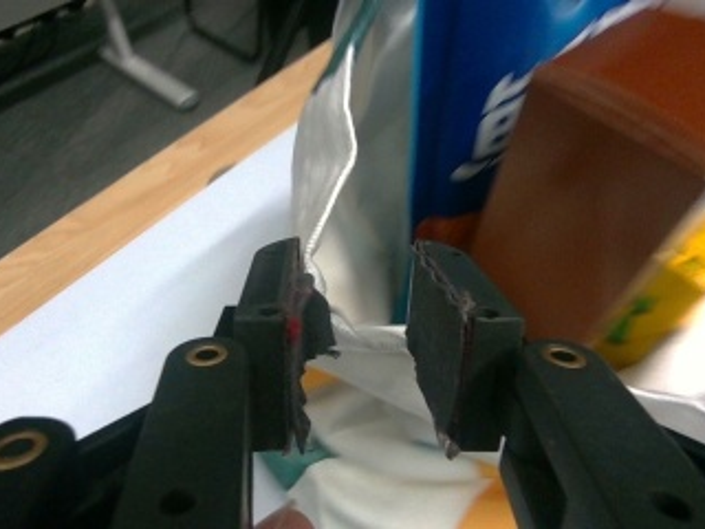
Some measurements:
The point at (122, 100): more than 100 cm from the lens or not? Answer: Yep.
The point at (272, 137): more than 20 cm from the lens or not? Answer: Yep.
The point at (256, 65): more than 200 cm from the lens or not? Answer: Nope.
The point at (210, 51): more than 90 cm from the lens or not? Answer: Yep.
